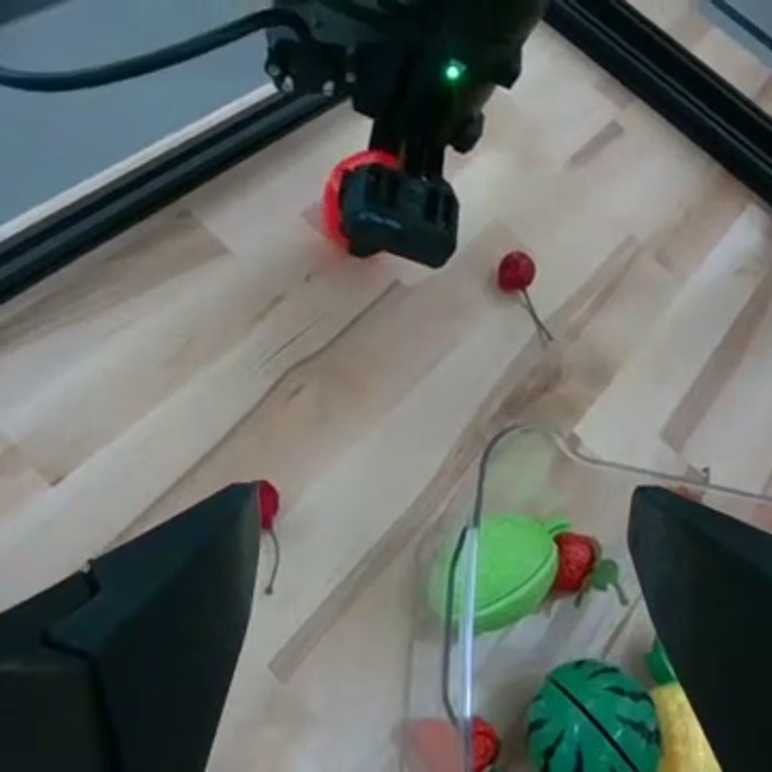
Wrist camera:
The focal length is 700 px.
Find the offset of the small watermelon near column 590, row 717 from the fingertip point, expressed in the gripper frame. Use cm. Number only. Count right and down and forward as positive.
(+7.7, +17.5, +13.3)
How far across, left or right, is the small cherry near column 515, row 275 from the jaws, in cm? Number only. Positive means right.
+7.4
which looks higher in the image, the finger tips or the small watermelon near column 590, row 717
the finger tips
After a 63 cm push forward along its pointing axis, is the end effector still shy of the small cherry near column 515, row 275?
nope
